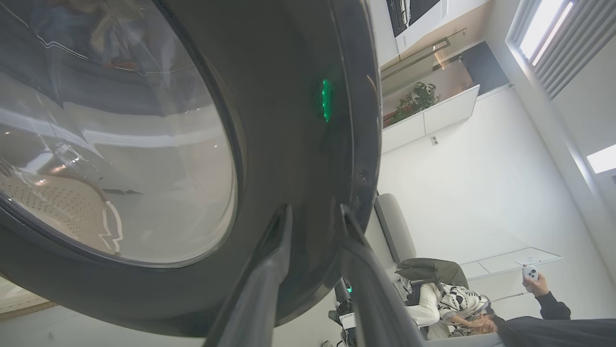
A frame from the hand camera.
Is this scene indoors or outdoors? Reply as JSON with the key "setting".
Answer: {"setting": "indoors"}
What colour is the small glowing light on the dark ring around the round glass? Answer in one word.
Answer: Green
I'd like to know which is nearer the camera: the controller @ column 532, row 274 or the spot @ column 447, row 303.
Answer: controller
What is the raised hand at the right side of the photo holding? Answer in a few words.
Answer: A small white controller-like device
